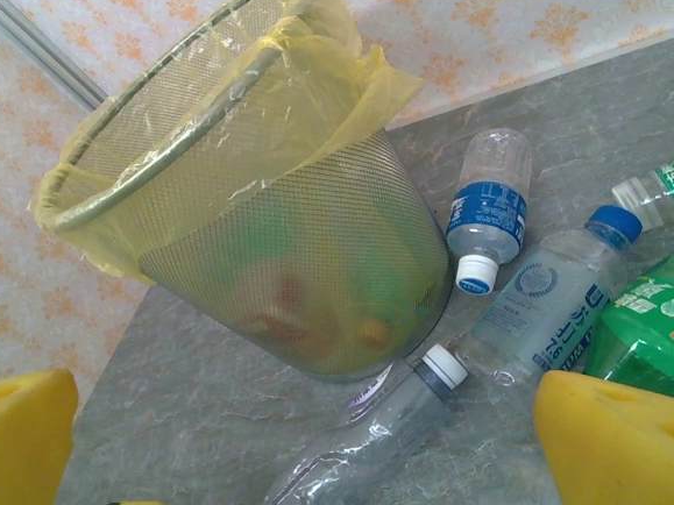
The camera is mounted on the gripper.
**Say whether the green bottle near x=631, y=353 is less than 60 centimeters from the pincer tips. Answer yes or no.**
Yes

**How far do I need to slide sideways to line up with the blue label near x=489, y=203, in cm? Tell me briefly.**
Probably 15.4 centimeters to the right.

